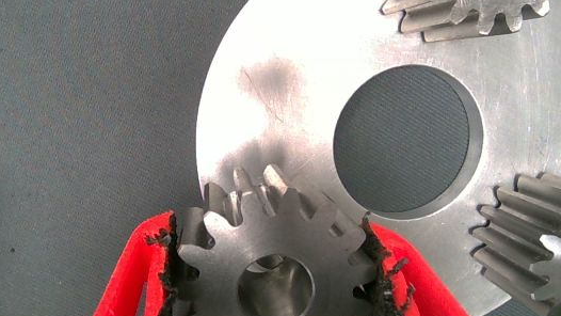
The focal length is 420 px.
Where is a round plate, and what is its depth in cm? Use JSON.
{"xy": [310, 36], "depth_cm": 13.5}
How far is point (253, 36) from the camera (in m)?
0.134
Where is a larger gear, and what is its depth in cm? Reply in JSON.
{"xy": [260, 223], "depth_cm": 8.1}
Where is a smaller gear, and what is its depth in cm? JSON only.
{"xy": [519, 255], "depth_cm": 12.9}
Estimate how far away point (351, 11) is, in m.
0.135
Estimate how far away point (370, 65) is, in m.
0.138
